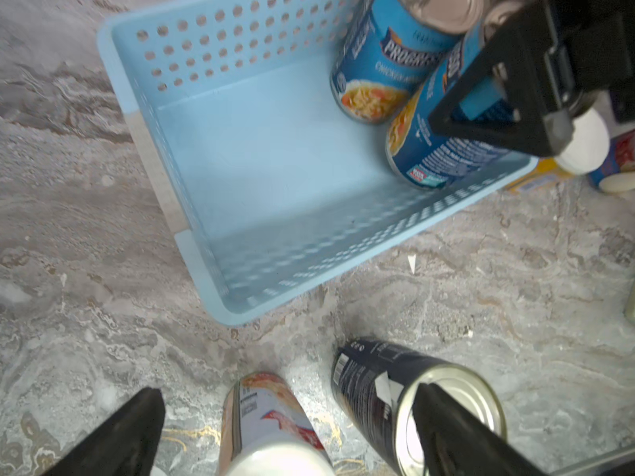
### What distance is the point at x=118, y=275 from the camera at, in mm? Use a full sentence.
The distance between the lens and the point at x=118, y=275 is 211mm.

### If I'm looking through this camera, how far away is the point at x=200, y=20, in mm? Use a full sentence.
The estimated depth of the point at x=200, y=20 from the camera is 186mm.

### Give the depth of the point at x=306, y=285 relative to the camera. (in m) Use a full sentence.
The point at x=306, y=285 has a depth from the camera of 0.175m.

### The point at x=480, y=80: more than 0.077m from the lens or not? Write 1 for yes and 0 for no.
1

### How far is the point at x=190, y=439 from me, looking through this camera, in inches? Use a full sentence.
Along the camera's viewing axis, the point at x=190, y=439 is 8.2in out.

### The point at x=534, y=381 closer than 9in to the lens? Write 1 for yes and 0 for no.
0

